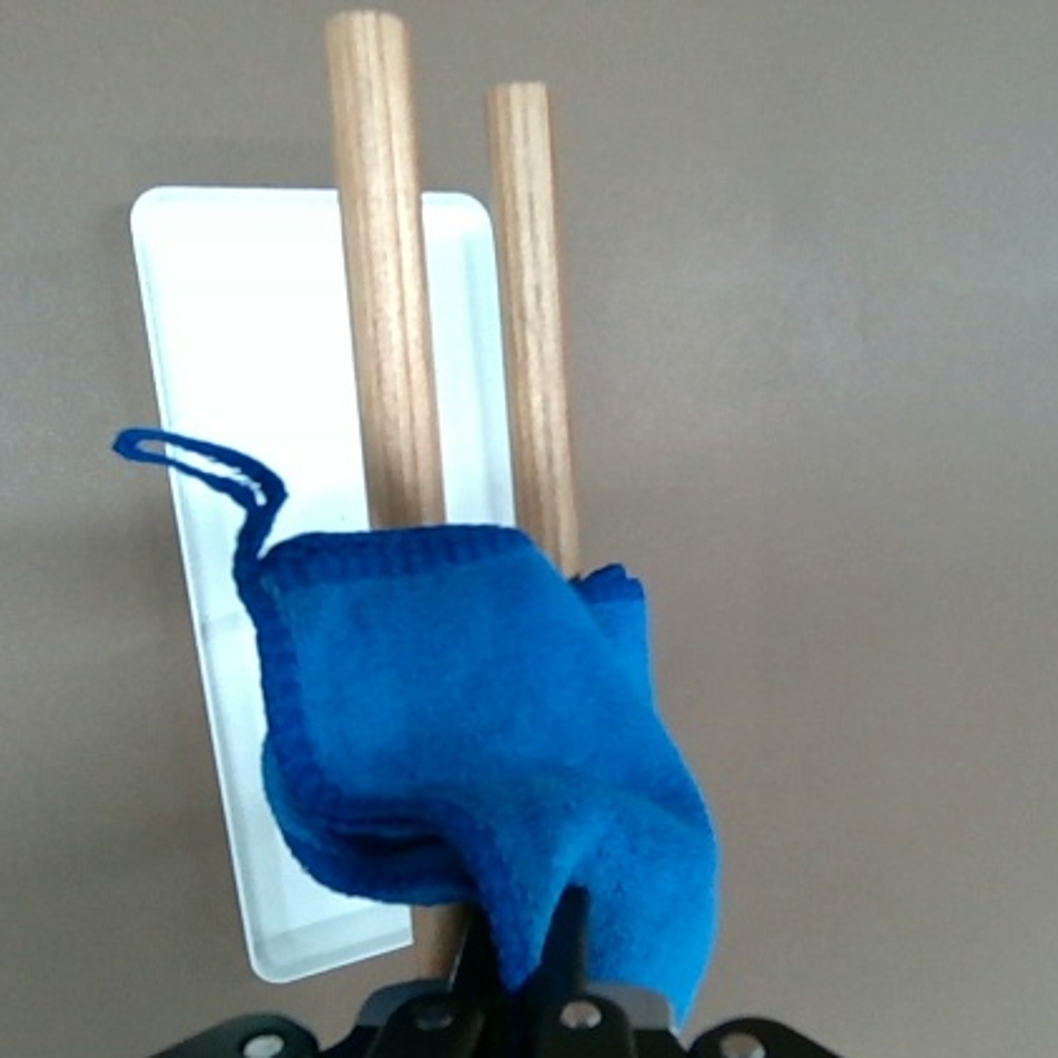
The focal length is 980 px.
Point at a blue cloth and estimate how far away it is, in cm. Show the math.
Pixel: (468, 747)
Endpoints: (358, 893), (461, 525)
Size in the image = √((461 - 358)² + (893 - 525)²) = 382 px
Actual size ≈ 6.6 cm
Distance = focal length × actual size / size in the image = 980 × 6.6 / 382 = 16.9 cm
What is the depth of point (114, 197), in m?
0.274
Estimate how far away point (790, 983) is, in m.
0.423
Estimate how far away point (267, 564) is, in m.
0.169
